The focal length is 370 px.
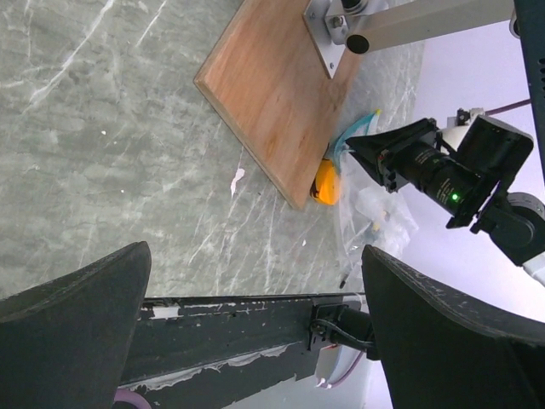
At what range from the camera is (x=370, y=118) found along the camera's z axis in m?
0.647

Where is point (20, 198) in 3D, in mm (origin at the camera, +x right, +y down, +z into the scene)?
(-152, -4, 217)

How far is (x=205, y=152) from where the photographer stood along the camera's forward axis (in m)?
0.341

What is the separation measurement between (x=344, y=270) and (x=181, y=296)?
0.383 m

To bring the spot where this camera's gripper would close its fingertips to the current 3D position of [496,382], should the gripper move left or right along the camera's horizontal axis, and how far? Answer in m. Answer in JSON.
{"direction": "right", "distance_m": 0.044}

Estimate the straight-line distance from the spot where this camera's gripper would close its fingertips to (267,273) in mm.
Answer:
310

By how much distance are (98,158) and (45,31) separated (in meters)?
0.082

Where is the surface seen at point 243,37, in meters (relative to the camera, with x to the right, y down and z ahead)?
(-0.028, -0.156, 0.344)

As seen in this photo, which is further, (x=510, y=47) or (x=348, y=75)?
(x=510, y=47)

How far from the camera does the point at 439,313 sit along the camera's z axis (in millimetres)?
80

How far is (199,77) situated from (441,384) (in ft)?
0.966

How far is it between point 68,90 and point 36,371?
0.207 m

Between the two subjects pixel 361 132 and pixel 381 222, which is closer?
pixel 361 132

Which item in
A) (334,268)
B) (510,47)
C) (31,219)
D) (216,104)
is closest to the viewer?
(31,219)

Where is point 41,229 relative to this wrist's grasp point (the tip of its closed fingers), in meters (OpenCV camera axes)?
(-0.139, -0.002, 0.081)

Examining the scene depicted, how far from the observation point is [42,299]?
0.278ft

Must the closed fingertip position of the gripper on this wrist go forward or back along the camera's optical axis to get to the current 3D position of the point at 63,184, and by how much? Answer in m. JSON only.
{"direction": "forward", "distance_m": 0.089}

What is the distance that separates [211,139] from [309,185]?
0.591ft

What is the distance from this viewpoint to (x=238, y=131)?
0.362 metres

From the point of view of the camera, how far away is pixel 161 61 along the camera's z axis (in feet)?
0.944

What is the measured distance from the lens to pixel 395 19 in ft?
1.275

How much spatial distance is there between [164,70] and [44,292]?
0.793ft

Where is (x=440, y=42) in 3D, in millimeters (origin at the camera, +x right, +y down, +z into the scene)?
(421, -406, 917)

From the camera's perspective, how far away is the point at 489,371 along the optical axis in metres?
0.062

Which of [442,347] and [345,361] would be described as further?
[345,361]

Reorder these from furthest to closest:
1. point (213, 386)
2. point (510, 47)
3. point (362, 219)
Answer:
1. point (510, 47)
2. point (362, 219)
3. point (213, 386)

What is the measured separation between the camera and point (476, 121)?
1.420 feet
